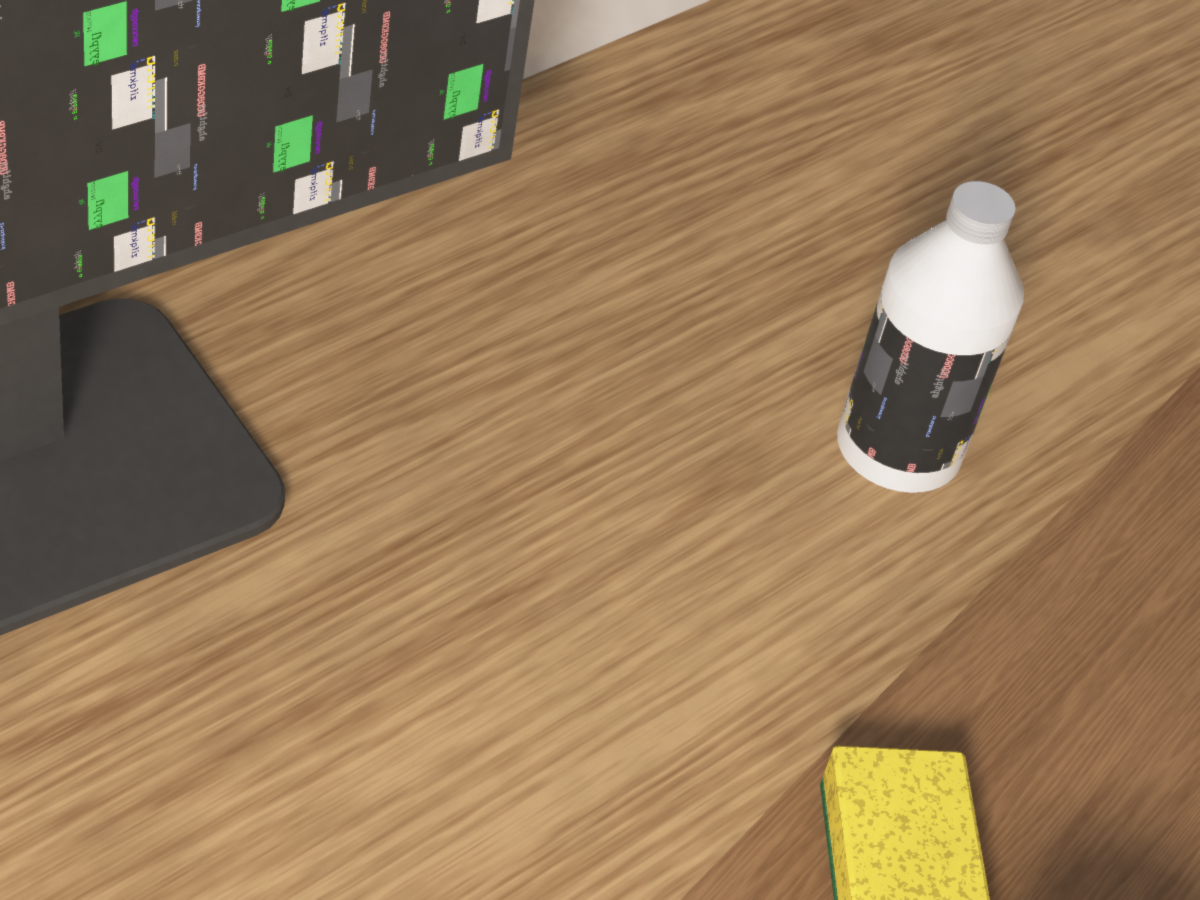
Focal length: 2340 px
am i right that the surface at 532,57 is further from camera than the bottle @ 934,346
yes

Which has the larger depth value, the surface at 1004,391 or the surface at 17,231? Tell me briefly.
The surface at 1004,391 is more distant.

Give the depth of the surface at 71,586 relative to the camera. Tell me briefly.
Roughly 42.4 inches.

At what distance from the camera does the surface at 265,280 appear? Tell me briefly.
49.0 inches or so.

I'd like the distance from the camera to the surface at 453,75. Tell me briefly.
Its depth is about 43.3 inches.

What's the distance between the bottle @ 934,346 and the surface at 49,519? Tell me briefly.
Close to 16.9 inches.

